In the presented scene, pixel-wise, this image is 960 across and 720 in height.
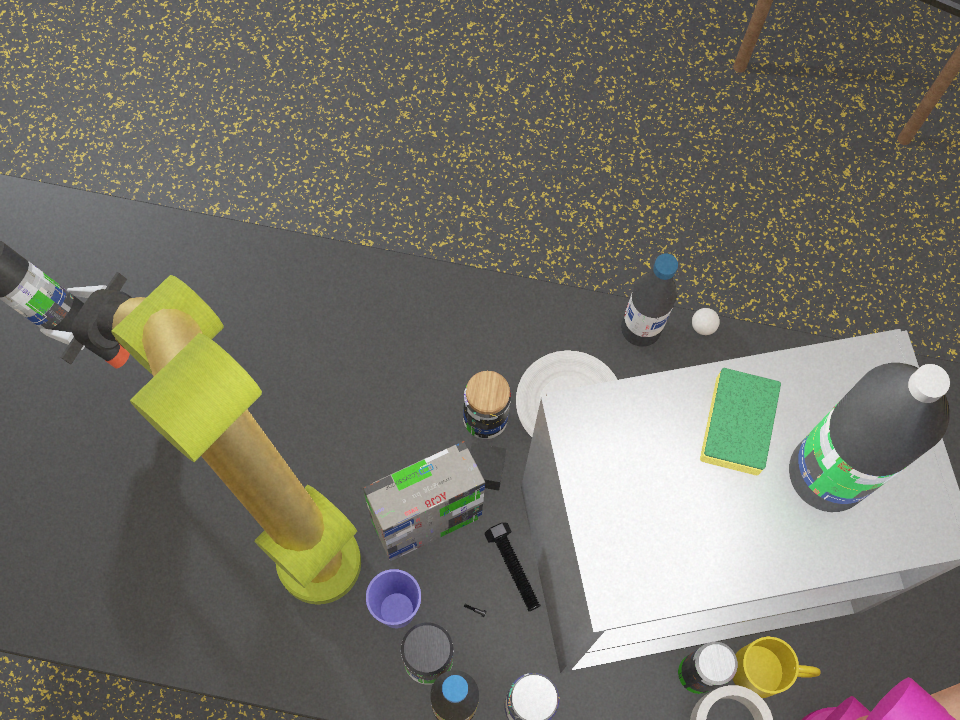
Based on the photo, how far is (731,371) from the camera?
1.379 meters

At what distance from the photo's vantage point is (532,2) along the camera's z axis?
2.794m

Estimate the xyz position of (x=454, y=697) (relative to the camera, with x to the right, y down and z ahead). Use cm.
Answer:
(-2.9, 39.0, 147.0)

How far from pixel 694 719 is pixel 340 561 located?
508mm

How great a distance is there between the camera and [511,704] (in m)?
1.565

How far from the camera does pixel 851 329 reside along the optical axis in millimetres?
2553

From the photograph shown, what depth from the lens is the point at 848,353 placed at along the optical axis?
1423mm

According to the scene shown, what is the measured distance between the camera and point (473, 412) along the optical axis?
5.616 ft

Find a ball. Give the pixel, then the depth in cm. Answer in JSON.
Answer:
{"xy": [705, 321], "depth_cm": 184.1}

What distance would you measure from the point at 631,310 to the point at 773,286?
888mm

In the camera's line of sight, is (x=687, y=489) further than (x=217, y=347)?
Yes

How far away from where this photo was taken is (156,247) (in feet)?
6.239

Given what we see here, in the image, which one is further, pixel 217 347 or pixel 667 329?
pixel 667 329

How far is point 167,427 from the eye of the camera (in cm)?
120.2

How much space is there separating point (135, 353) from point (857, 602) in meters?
0.993

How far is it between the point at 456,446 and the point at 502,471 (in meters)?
0.192

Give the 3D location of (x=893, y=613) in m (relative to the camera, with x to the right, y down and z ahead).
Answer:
(0.566, 0.347, 1.744)

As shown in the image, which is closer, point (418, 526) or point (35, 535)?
point (418, 526)
